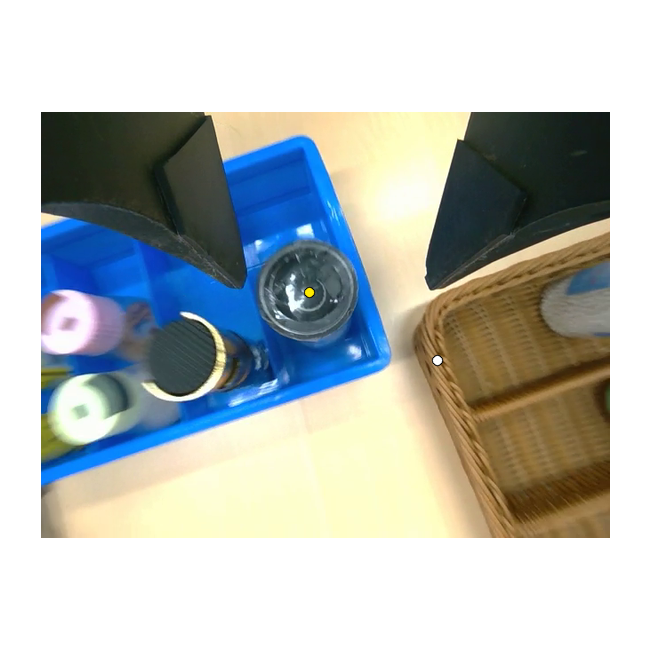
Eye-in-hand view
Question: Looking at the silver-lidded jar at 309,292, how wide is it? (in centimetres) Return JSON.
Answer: {"estimate_cm": 6.0}

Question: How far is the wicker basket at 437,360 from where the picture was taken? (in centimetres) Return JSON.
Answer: {"estimate_cm": 27.3}

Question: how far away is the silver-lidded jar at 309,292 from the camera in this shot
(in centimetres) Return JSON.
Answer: {"estimate_cm": 21.0}

